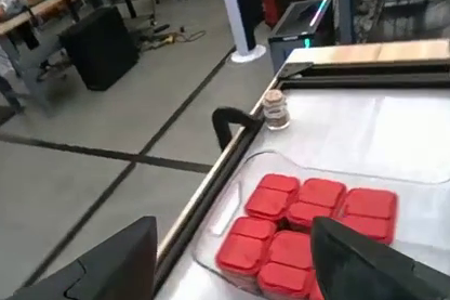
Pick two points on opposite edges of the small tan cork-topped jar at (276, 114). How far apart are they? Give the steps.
True span ≈ 7.0 cm
Endpoints: (271, 90), (279, 129)
Span in pixels = √((279 − 271)² + (129 − 90)²) = 40 px
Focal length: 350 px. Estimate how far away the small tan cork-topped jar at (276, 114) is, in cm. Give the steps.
Distance = focal length × true span / span in pixels = 350 × 7.0 / 40 = 61.2 cm
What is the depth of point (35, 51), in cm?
328.4
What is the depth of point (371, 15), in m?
2.34
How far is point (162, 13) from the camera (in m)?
5.02
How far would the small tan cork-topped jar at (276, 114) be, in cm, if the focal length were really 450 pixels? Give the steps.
Distance = focal length × true span / span in pixels = 450 × 7.0 / 40 = 78.8 cm
